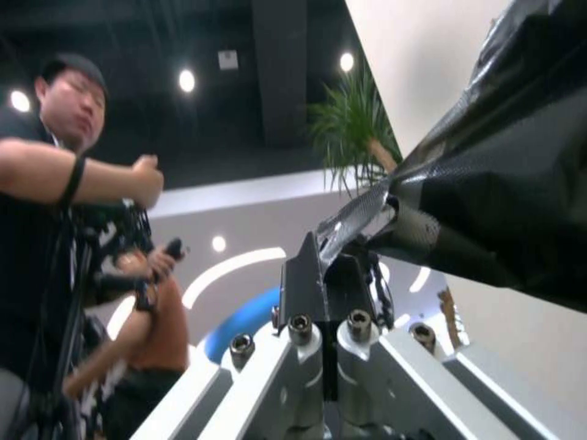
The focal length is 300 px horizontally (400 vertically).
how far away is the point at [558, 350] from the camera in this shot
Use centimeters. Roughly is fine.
43 centimeters
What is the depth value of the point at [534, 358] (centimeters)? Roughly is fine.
47 centimeters
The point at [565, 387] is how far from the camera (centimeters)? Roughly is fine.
42 centimeters
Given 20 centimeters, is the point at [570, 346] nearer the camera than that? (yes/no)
No
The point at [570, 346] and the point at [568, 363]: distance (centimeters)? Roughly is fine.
2 centimeters
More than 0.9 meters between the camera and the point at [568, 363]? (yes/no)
No
